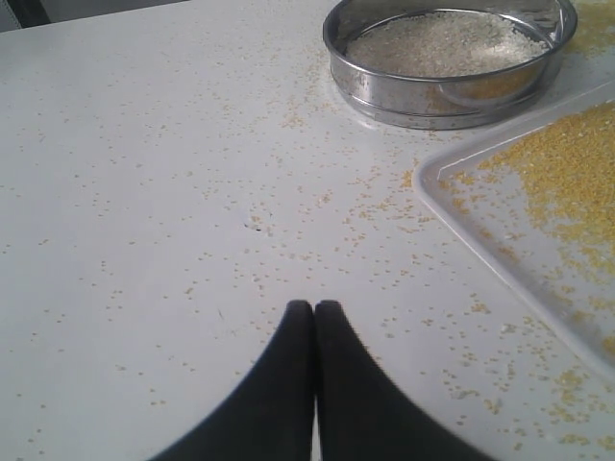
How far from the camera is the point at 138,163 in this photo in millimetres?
398

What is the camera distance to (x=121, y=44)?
1.897 ft

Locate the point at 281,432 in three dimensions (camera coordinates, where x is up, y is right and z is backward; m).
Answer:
(-0.030, -0.003, -0.065)

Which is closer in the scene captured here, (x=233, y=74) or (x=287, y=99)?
(x=287, y=99)

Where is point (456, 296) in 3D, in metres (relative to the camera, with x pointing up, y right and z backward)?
(-0.049, 0.084, -0.267)

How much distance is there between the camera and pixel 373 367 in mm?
86

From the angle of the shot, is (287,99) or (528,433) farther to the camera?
(287,99)

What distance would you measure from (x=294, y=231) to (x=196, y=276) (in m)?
0.070

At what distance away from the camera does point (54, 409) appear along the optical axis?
0.827 feet

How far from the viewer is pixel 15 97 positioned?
0.516 m

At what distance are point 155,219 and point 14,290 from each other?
0.324 feet

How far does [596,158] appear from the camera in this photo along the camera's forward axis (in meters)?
0.321

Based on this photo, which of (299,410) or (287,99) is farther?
(287,99)

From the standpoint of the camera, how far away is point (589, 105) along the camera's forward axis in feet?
1.197

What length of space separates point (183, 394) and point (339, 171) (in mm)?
188

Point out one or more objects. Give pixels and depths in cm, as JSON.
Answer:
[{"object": "tray", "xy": [500, 241], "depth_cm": 28.7}, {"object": "sieve", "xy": [451, 58], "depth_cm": 42.9}]

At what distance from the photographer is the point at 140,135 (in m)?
0.429

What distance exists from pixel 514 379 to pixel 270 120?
11.08 inches
